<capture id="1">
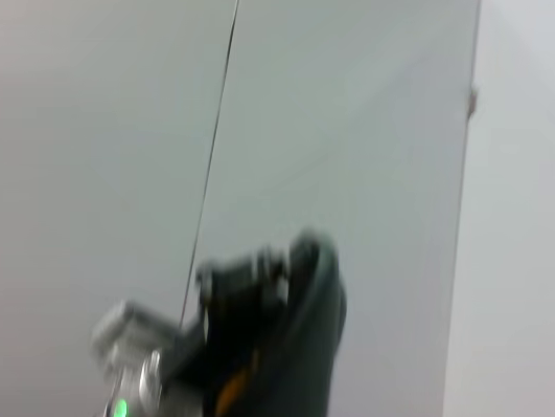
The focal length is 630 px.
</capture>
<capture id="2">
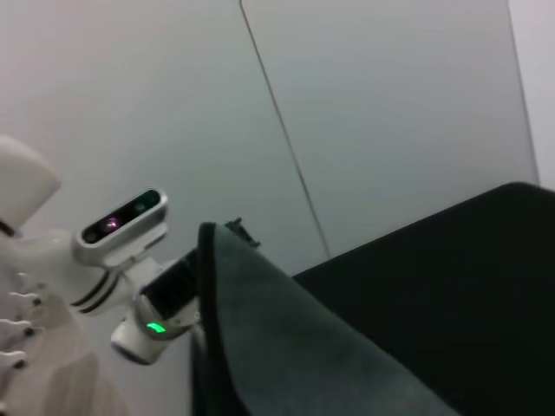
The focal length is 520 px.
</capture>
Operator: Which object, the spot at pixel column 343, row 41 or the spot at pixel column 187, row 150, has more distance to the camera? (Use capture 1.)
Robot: the spot at pixel column 343, row 41
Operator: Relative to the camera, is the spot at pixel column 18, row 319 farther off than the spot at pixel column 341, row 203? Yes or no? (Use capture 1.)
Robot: no
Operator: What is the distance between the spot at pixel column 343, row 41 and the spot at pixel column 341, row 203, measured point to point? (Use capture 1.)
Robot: approximately 24.6 cm
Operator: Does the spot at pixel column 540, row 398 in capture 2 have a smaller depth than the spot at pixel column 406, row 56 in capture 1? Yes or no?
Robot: yes
